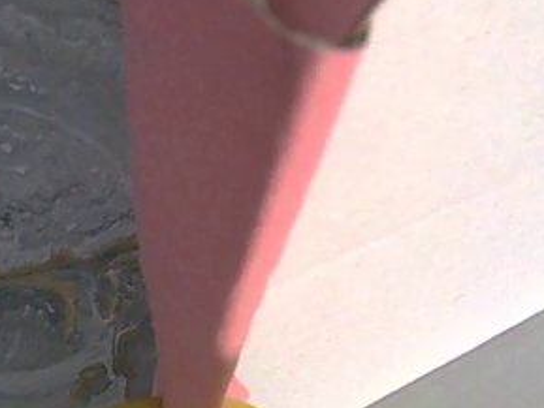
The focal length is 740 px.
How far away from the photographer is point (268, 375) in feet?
0.44

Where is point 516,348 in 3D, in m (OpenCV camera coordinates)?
(0.056, 0.034, 0.183)

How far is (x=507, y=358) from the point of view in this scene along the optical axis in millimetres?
181

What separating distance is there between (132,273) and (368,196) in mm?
74

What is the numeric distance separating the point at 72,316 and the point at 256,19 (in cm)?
12.9

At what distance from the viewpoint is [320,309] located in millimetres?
130

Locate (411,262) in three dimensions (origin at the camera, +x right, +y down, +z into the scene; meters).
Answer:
(0.024, 0.010, 0.137)

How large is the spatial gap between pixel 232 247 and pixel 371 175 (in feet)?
0.19

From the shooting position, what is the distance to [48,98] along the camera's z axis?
181 millimetres

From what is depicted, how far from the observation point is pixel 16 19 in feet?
0.61

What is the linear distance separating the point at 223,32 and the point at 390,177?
0.07 metres

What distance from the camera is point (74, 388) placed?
15.9cm

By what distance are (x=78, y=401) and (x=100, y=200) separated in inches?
1.85

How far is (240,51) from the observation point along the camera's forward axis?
0.166ft

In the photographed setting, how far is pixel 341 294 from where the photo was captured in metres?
0.13

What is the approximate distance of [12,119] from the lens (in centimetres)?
17.7

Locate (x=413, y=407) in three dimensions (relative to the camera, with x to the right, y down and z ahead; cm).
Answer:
(3.1, 4.5, 17.1)
